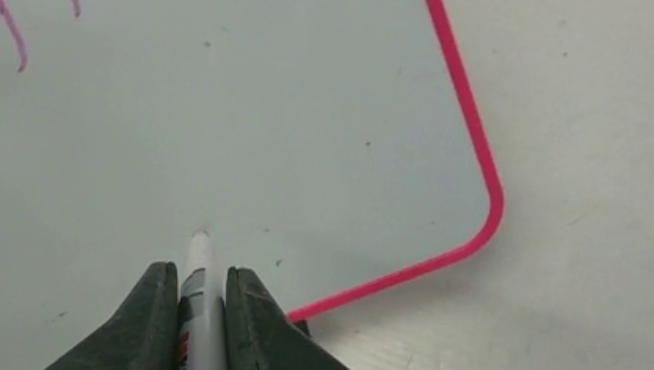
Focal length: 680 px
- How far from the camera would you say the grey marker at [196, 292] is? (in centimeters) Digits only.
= 13.0
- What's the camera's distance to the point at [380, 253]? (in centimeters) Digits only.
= 30.9
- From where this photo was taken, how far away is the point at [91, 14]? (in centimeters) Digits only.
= 25.1
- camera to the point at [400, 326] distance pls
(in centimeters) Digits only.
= 33.9
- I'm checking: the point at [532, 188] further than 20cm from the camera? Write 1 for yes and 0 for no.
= 1
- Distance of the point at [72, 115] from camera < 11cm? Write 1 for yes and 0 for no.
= 0
